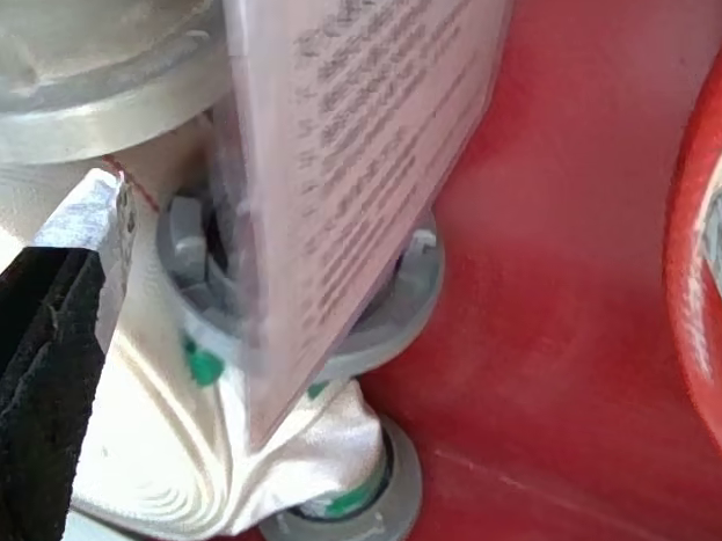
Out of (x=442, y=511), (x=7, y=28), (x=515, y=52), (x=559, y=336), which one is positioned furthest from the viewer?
(x=442, y=511)

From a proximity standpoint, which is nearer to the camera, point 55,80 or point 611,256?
point 55,80

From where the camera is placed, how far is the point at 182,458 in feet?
1.101

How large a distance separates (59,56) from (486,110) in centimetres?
14.9

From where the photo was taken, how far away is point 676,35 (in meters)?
0.222

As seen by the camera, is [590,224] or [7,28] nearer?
[7,28]

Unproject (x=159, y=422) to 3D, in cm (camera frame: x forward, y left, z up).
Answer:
(31.3, 8.3, -6.2)

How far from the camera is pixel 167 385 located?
0.972ft

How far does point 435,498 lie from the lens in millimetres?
477

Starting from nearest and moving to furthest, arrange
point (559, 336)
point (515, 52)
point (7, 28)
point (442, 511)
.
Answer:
point (7, 28)
point (515, 52)
point (559, 336)
point (442, 511)

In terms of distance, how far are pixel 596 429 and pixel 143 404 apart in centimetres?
23.5

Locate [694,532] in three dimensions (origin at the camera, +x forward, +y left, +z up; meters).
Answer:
(0.435, -0.192, -0.150)

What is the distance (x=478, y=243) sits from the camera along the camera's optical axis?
13.00 inches

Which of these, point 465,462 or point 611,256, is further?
point 465,462

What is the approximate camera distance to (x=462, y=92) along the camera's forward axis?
201 mm

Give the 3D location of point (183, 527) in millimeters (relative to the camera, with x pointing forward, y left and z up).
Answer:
(404, 94, -136)

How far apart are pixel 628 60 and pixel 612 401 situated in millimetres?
198

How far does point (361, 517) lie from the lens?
435mm

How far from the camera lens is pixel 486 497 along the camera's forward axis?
47.7cm

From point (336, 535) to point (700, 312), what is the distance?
0.292 m

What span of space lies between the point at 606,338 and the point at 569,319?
19 mm

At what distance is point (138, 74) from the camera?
19.2cm

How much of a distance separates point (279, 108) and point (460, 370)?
0.319 metres
